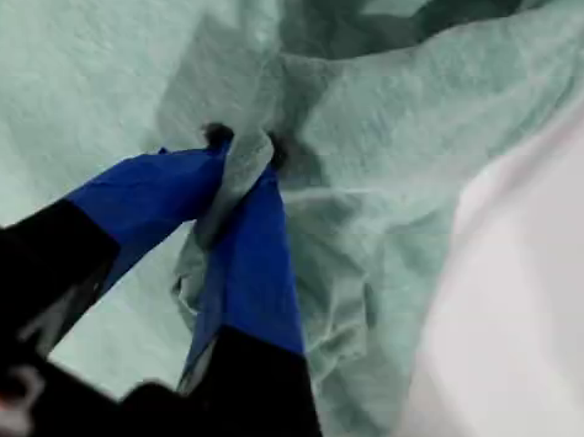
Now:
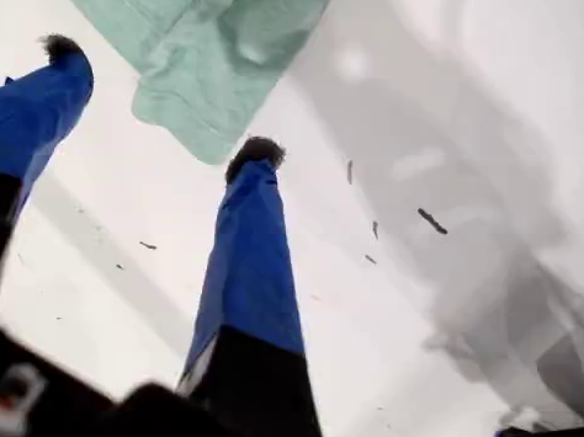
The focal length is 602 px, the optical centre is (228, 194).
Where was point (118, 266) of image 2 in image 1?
out of view
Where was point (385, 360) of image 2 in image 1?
out of view
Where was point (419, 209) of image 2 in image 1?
out of view
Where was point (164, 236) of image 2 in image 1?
out of view
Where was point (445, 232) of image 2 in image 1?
out of view
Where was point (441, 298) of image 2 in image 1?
out of view
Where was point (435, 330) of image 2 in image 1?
out of view
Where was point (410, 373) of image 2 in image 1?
out of view
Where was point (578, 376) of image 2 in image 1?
out of view
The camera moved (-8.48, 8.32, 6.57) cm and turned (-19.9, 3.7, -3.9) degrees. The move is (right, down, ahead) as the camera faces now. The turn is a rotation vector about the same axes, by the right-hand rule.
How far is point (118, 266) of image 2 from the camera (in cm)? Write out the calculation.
Same point in image 1: out of view, so can't triangulate
Depth ≈ 35.6 cm
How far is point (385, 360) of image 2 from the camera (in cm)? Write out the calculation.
Same point in image 1: out of view, so can't triangulate
Depth ≈ 30.3 cm
